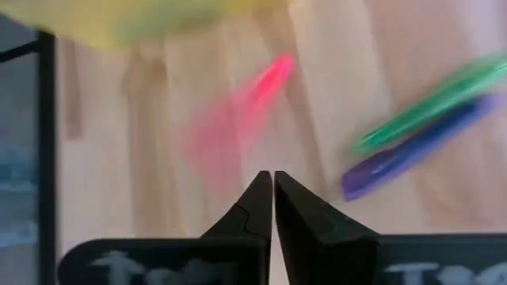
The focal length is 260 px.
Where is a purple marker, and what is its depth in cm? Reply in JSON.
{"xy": [388, 163], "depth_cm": 13.3}
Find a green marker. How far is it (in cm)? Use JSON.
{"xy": [483, 72], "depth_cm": 13.2}
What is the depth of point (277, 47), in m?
0.163
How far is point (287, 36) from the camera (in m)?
0.162
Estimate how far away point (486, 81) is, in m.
0.131
